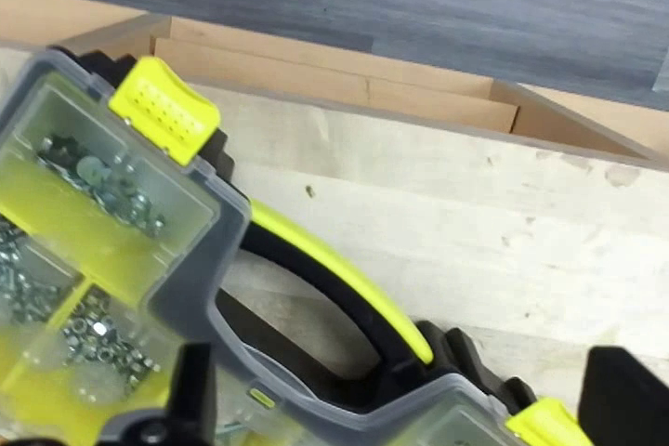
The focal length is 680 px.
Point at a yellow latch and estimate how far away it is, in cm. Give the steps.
Location: (159, 104)
Endpoints: (126, 77), (206, 141)
Size in the image = sqrt((206 - 126)^2 + (141 - 77)^2) = 102 px
Actual size ≈ 4.8 cm
Distance from the camera = focal length * actual size / size in the image = 680 * 4.8 / 102 = 32.0 cm
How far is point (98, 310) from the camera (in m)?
0.397
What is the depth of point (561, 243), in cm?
48.0
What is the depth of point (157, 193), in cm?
35.8
